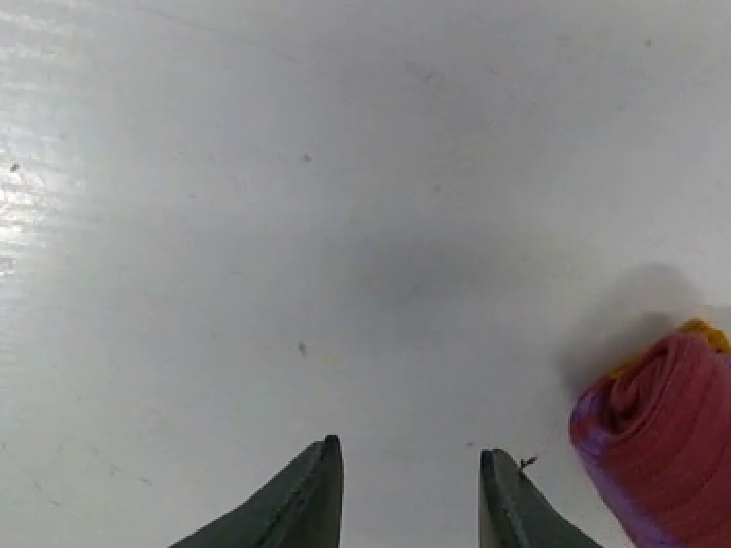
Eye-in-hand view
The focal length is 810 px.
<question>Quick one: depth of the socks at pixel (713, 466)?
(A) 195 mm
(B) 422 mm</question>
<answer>A</answer>
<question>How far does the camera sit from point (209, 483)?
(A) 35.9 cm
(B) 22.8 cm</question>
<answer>B</answer>
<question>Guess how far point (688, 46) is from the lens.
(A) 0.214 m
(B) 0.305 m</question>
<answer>A</answer>
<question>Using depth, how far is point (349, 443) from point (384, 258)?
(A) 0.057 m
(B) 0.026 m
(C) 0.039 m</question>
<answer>A</answer>
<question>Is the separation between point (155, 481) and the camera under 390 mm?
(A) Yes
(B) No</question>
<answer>A</answer>
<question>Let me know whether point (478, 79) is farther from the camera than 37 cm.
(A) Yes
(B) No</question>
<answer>B</answer>
